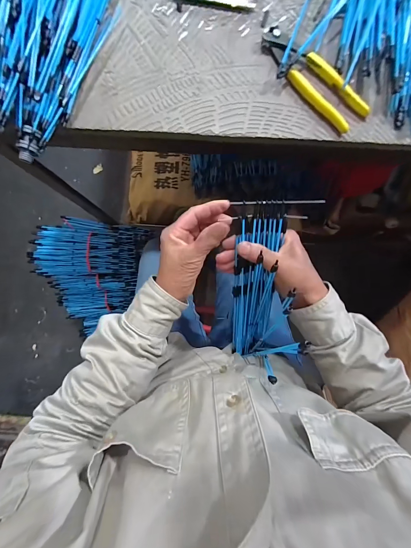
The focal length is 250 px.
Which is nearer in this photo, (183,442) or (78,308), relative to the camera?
(183,442)

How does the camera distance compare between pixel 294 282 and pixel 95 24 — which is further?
pixel 95 24

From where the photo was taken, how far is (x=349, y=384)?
1.001 feet

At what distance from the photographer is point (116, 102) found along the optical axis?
1.068ft

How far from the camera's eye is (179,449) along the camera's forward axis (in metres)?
0.189

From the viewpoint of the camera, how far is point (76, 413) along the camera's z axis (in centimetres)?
26.6

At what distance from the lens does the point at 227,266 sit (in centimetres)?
32.3

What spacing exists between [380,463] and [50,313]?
3.882 feet

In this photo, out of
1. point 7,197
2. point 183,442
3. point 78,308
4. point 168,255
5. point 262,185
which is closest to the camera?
point 183,442

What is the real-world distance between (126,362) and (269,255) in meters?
0.203

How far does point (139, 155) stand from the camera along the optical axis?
90.6 centimetres

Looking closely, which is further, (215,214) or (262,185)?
(262,185)

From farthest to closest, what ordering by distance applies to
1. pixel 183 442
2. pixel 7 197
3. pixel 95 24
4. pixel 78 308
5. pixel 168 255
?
pixel 7 197 → pixel 78 308 → pixel 95 24 → pixel 168 255 → pixel 183 442

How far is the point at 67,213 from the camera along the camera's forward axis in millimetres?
1156

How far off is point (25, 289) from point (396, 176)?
1486mm

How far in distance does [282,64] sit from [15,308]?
1.235 m

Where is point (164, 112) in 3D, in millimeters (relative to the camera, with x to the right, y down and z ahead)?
(-53, -210, 324)

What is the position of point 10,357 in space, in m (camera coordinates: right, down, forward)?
(-0.810, 0.346, 1.040)

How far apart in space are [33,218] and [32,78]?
37.53 inches

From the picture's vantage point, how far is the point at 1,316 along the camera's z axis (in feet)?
3.457

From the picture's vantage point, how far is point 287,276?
11.31 inches

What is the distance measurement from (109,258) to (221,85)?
0.537 metres

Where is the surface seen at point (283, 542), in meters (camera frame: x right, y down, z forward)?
(0.039, 0.133, 0.123)
